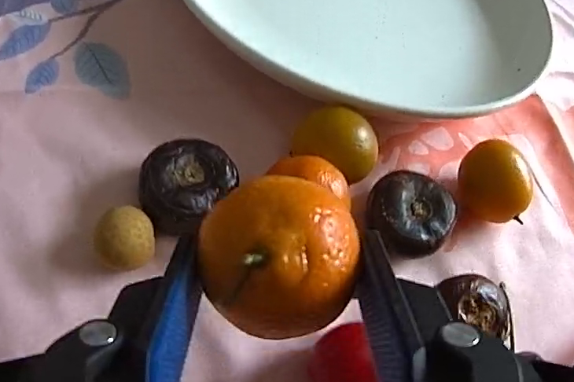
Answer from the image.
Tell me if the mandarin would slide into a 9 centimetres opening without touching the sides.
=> yes
